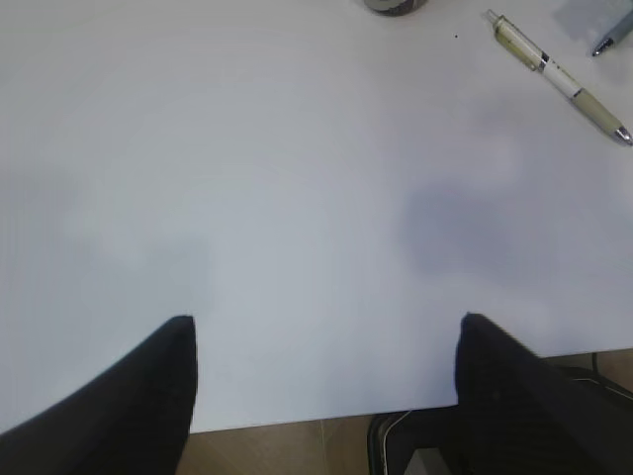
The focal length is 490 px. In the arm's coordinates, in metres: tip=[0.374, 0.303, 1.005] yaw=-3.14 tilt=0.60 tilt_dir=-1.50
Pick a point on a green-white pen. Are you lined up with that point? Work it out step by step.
Green-white pen: at (508, 35)
Spot straight below the gripper: (335, 339)
Error right in the image: about 0.133 m
Error up in the image: about 0.233 m
Image right, in the arm's axes = (cos(yaw), sin(yaw)) = (cos(-3.14), sin(-3.14)) = (-1.000, -0.002)
Image up, in the arm's axes = (-sin(yaw), cos(yaw)) = (0.002, -1.000)
Move = error right * image right + error up * image up = 0.133 * (-1.000, -0.002) + 0.233 * (0.002, -1.000) = (-0.133, -0.233) m
Goal = tip + move = (0.374, 0.303) + (-0.133, -0.233) = (0.241, 0.070) m
Length of the move = sqrt((-0.133)^2 + (-0.233)^2) = 0.268 m
Lined up (within 0.02 m)? 0.268 >= 0.02, so no
